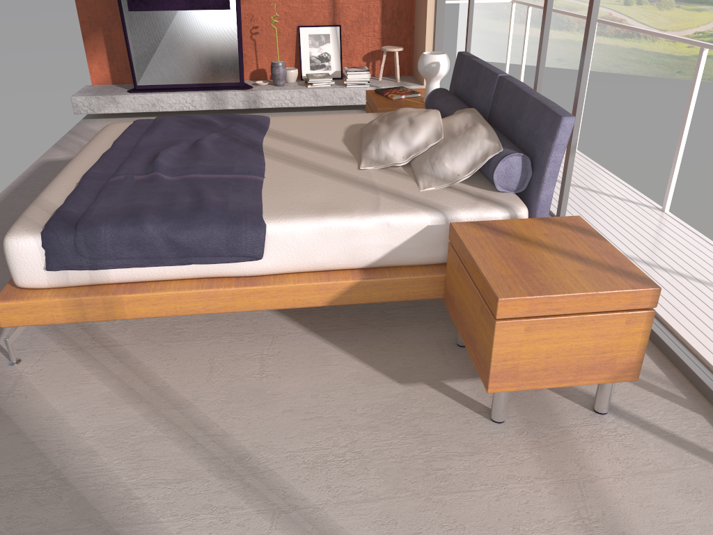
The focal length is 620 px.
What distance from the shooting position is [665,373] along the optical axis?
8.40ft

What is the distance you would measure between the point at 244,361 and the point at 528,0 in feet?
72.7

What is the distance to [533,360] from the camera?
2.13 metres

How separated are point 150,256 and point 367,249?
90 centimetres

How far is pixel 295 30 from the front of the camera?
21.6 feet

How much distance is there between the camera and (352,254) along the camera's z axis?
2663 mm

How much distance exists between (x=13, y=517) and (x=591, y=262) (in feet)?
6.87

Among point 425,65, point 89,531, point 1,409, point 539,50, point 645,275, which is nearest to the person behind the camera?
point 89,531

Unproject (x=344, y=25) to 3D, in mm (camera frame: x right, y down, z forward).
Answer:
(-131, -2598, 6629)

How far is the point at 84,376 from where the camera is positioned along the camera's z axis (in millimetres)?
2564

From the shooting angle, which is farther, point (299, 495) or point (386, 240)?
point (386, 240)

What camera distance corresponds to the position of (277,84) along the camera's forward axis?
6454 millimetres

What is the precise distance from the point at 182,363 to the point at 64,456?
0.61m

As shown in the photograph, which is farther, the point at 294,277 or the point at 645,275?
the point at 294,277

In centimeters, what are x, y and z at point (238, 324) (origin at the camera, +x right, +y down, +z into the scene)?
(-56, 27, 291)

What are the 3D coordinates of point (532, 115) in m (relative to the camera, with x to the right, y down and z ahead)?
(0.81, -0.70, 2.86)

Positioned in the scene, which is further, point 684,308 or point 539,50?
point 539,50

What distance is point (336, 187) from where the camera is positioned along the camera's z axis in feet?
9.53

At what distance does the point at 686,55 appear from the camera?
1957 cm

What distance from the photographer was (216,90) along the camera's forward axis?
20.7 ft

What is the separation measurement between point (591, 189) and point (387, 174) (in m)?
1.89

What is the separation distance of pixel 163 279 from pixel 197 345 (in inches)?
13.4

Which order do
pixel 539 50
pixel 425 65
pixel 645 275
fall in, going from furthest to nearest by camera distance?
1. pixel 425 65
2. pixel 539 50
3. pixel 645 275
